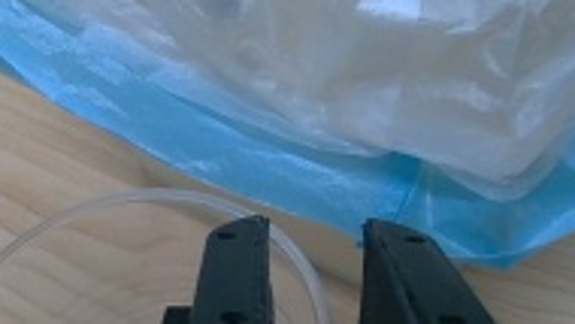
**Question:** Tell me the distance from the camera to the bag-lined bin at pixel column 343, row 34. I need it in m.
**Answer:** approximately 0.116 metres

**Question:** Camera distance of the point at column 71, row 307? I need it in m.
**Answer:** approximately 0.220 metres

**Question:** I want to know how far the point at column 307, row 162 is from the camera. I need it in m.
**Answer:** approximately 0.146 metres

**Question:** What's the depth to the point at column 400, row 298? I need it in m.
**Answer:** approximately 0.084 metres

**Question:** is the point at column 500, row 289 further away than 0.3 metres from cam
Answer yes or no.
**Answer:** no

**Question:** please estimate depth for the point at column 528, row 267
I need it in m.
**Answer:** approximately 0.215 metres

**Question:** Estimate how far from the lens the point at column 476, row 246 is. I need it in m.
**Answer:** approximately 0.131 metres

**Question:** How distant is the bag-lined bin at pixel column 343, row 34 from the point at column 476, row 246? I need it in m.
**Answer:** approximately 0.050 metres

